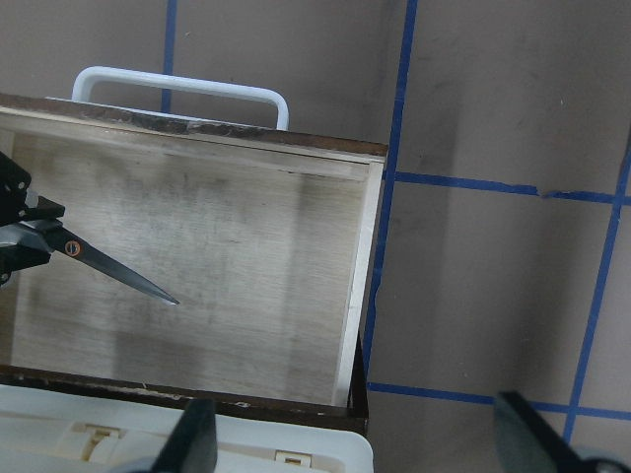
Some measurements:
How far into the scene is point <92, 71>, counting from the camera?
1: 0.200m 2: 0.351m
2: 0.351m
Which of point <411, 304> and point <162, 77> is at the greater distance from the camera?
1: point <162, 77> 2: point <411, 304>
2: point <411, 304>
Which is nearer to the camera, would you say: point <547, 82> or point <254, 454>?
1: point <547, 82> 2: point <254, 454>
2: point <254, 454>
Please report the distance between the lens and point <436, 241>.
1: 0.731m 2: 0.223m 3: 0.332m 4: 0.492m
4: 0.492m
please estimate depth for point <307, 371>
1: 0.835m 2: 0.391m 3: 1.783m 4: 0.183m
2: 0.391m
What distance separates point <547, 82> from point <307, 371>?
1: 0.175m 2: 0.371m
2: 0.371m
